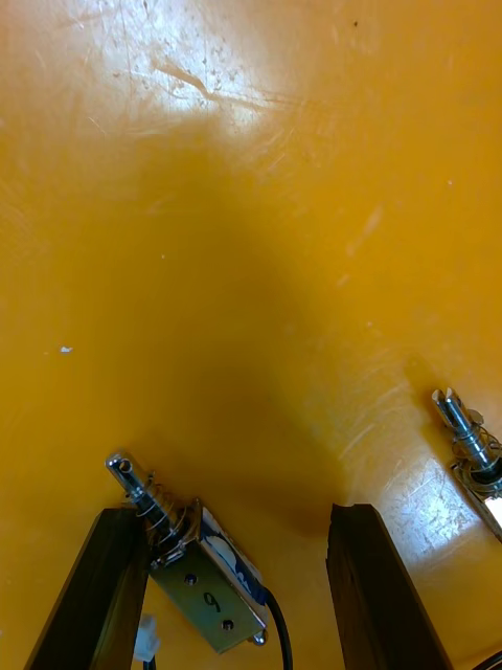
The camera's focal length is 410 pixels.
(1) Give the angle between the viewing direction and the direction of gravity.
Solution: 19 deg
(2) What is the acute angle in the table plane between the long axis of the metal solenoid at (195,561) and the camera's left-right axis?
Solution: 53 deg
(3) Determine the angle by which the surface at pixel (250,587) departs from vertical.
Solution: 8 deg
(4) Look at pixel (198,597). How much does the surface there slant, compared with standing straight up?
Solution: 78 deg
